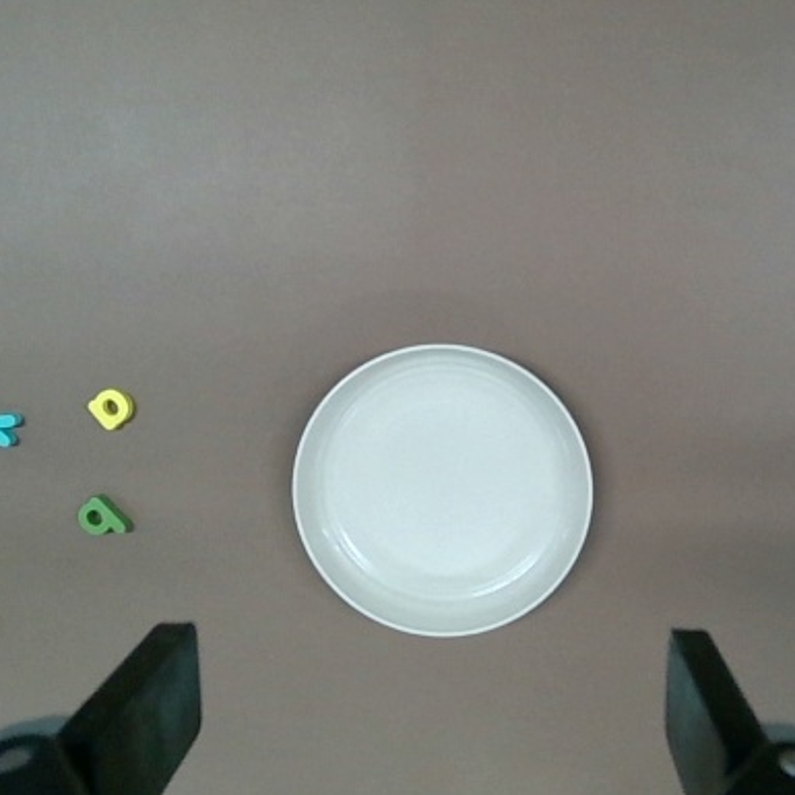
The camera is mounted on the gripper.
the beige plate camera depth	547 millimetres
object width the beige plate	201 millimetres
